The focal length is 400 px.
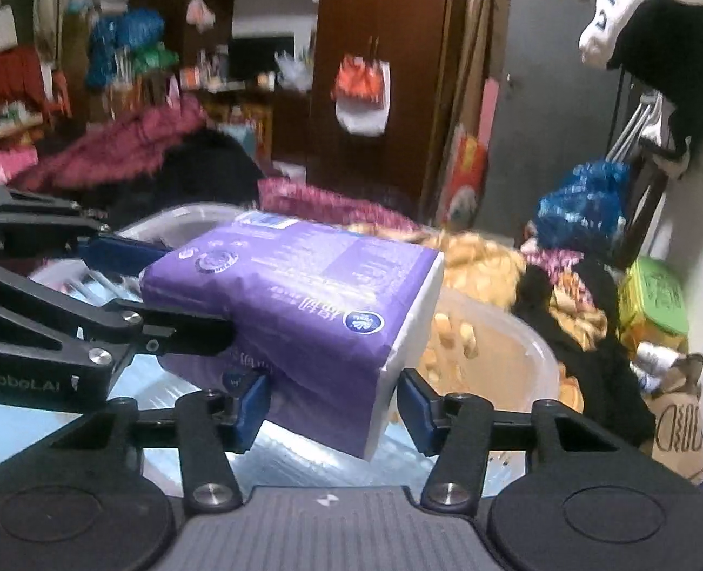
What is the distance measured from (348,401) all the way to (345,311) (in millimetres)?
30

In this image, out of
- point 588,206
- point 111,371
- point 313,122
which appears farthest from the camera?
point 313,122

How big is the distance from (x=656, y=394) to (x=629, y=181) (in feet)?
2.966

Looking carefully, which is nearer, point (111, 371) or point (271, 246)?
point (111, 371)

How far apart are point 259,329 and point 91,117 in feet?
11.184

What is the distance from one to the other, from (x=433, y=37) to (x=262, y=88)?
45.85 inches

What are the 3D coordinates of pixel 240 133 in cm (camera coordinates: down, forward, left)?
(-89.8, 220.5, 65.2)

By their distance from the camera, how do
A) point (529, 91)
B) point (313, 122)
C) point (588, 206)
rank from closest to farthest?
point (588, 206) → point (529, 91) → point (313, 122)

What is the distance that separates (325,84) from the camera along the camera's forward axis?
7.196 ft

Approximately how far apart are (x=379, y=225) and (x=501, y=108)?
1.513m

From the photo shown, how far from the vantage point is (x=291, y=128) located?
2.421m

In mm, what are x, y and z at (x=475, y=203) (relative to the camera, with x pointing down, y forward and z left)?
(-499, 2373, -767)

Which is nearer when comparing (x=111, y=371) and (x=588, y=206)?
(x=111, y=371)

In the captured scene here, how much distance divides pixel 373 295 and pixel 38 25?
12.516ft

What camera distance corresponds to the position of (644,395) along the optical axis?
0.723 m

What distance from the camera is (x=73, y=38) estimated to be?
226.2 centimetres

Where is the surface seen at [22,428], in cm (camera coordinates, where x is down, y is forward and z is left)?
(11.4, 22.3, 25.6)

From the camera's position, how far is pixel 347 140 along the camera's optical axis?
229.7cm

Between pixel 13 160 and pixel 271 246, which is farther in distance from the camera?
pixel 13 160

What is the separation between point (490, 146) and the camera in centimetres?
224.9

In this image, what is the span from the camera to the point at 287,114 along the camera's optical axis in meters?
2.394

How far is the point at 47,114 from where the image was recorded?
2201 millimetres

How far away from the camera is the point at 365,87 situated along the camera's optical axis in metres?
2.046
